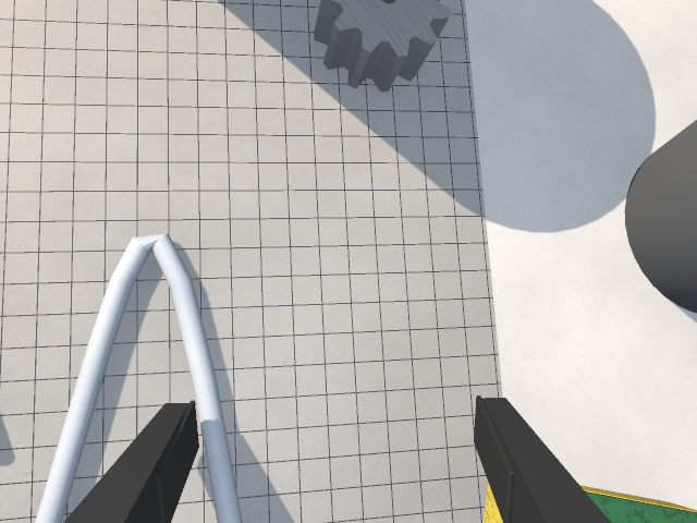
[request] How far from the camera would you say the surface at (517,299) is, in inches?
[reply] 7.8 in
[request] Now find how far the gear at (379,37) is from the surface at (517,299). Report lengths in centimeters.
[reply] 9.2 cm
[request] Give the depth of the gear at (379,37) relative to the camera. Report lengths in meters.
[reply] 0.180 m
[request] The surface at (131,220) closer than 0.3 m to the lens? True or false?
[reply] true
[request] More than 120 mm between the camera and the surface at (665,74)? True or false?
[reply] true
